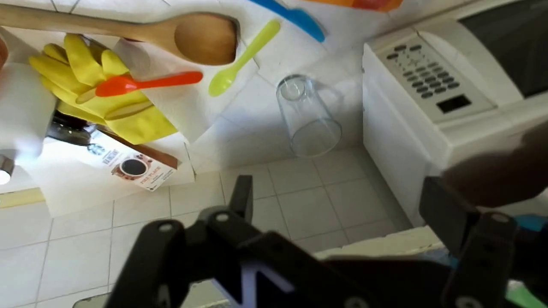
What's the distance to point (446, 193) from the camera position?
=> Its depth is about 13.8 cm.
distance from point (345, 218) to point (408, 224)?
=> Just about 12.6 cm.
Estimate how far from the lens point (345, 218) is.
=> It's about 63.6 cm away.
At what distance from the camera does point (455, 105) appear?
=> I'd say 39.7 cm.
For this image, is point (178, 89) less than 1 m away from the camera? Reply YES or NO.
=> YES
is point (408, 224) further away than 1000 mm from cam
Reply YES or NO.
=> NO
